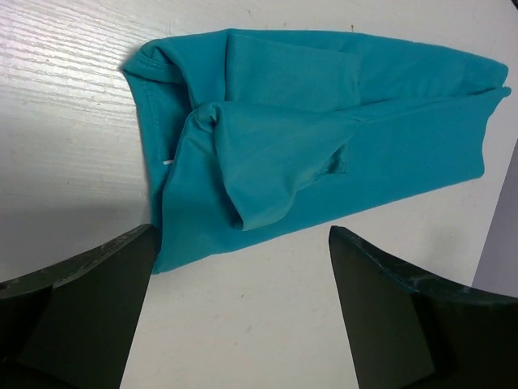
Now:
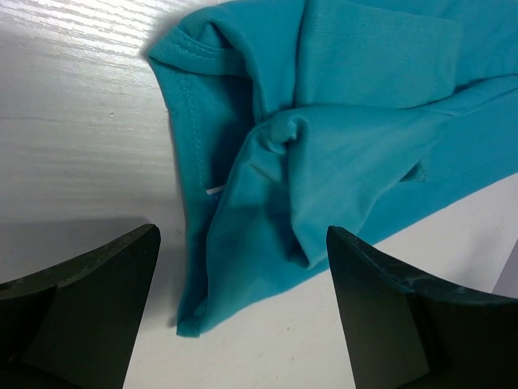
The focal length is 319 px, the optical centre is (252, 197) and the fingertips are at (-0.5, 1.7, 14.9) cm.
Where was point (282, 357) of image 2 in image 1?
[239, 324]
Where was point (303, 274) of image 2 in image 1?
[245, 239]
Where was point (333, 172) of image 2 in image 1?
[254, 150]
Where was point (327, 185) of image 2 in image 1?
[250, 160]
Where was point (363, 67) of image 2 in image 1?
[277, 82]
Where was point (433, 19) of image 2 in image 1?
[335, 52]
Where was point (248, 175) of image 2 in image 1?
[189, 147]
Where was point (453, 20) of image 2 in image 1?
[353, 54]
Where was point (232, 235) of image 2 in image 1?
[181, 193]
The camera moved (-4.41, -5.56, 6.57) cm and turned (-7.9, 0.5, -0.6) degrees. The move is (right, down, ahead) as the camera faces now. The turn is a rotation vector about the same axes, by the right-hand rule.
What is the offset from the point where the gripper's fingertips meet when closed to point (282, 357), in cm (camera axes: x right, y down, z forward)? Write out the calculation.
Match in image 1: (239, 324)
Lens distortion: small
Corrected for the turn = (239, 324) rotated by (7.9, -0.5, 0.6) degrees = (236, 275)
Parallax in y = 275 − 357 = -82 px
Pixels from centre = 275 − 197 = 78 px
Depth = (focal length × move down − pixels from centre × move ahead) ÷ parallax = (319 × (-5.56) − 78 × 6.57) ÷ (-82) = (-1773.64 − 512.46) ÷ (-82) = -2286.1 ÷ (-82) = 27.9 cm
Right of the camera ≈ 2.6 cm
Down from the camera ≈ 14.2 cm
From the fingertips = (right, down, depth) − fingertips = (2.6, 14.2, 27.9) − (-0.5, 1.7, 14.9) = (3.1, 12.5, 13.0) cm
Between the fingers? no
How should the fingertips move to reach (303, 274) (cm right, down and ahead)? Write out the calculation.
Match in image 1: (245, 239)
Lens distortion: small
Corrected for the turn = (245, 239) rotated by (7.9, -0.5, 0.6) degrees = (242, 195)
Parallax in y = 195 − 274 = -79 px
Pixels from centre = 195 − 197 = -2 px
Depth = (focal length × move down − pixels from centre × move ahead) ÷ parallax = (319 × (-5.56) − (-2) × 6.57) ÷ (-79) = (-1773.64 − (-13.14)) ÷ (-79) = -1760.5 ÷ (-79) = 22.3 cm
Right of the camera = (x − centre x) × depth ÷ focal length = (303 − 252) × 22.3 ÷ 319 = 3.6 cm
Down from the camera = (y − centre y) × depth ÷ focal length = (274 − 197) × 22.3 ÷ 319 = 5.4 cm
From the fingertips = (right, down, depth) − fingertips = (3.6, 5.4, 22.3) − (-0.5, 1.7, 14.9) = (4.1, 3.7, 7.4) cm
Between the fingers? no
